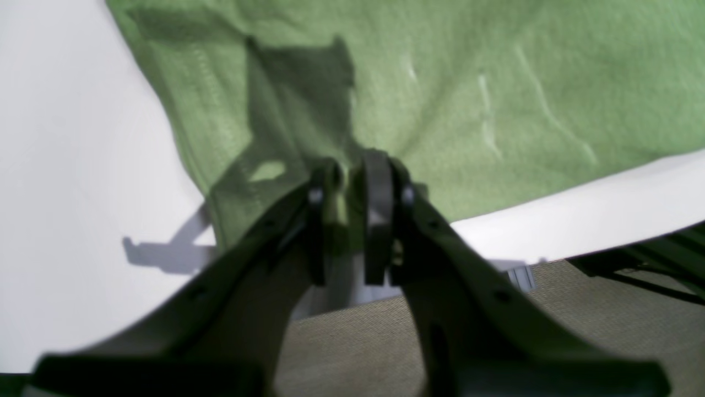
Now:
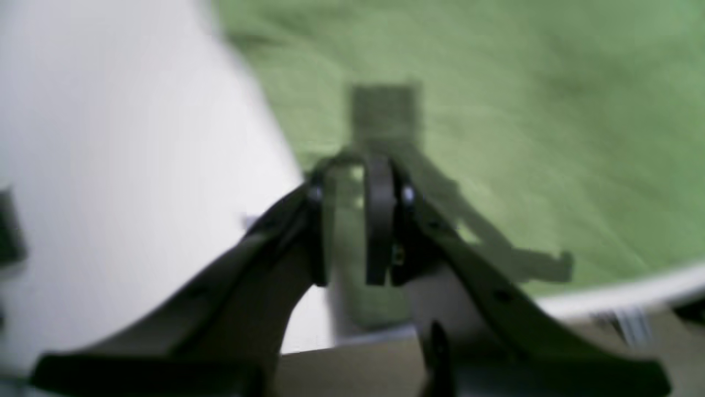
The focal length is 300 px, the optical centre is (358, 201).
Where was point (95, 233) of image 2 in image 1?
out of view
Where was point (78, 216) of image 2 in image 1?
out of view
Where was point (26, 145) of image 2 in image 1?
out of view
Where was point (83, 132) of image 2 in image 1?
out of view
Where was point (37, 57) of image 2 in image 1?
out of view
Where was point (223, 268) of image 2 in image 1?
on the gripper
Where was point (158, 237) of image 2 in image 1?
out of view
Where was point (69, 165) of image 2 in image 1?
out of view
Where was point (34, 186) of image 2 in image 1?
out of view
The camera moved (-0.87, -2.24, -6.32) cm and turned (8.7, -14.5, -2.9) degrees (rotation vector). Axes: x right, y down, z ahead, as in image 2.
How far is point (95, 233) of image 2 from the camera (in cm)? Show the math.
Same point in image 1: out of view, so can't triangulate
Depth ≈ 23.1 cm
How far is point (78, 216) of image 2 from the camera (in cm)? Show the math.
Same point in image 1: out of view, so can't triangulate
Depth ≈ 23.4 cm
